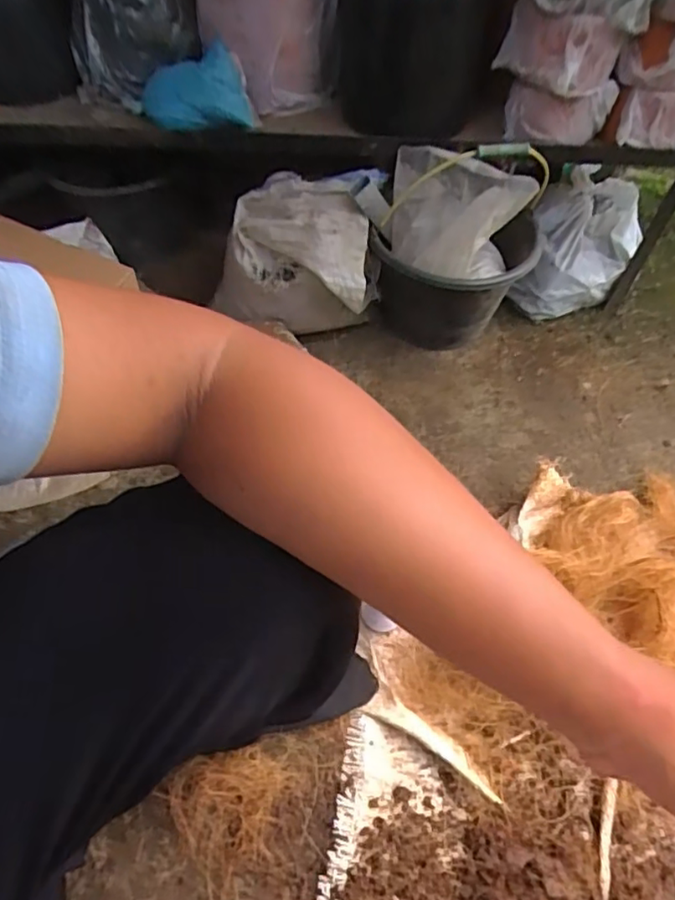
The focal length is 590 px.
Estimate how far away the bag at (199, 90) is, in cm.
82.9
